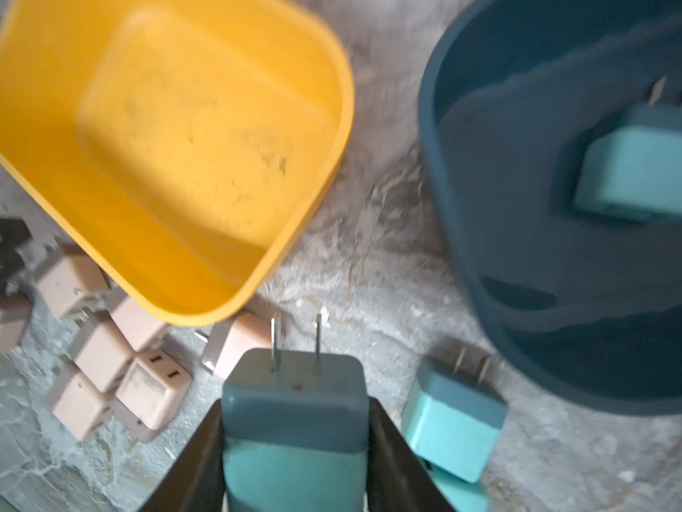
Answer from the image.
the spot at x=428, y=242 z-depth (millimeters) = 190
the spot at x=368, y=288 depth (millimeters) = 194
3D dist the spot at x=216, y=169 to the spot at x=187, y=363 (millimeters) = 141
depth to the spot at x=11, y=193 (millimeters) = 235
d(the spot at x=11, y=193, the spot at x=428, y=242) (millimeters) = 377
the spot at x=216, y=169 depth (millimeters) = 205
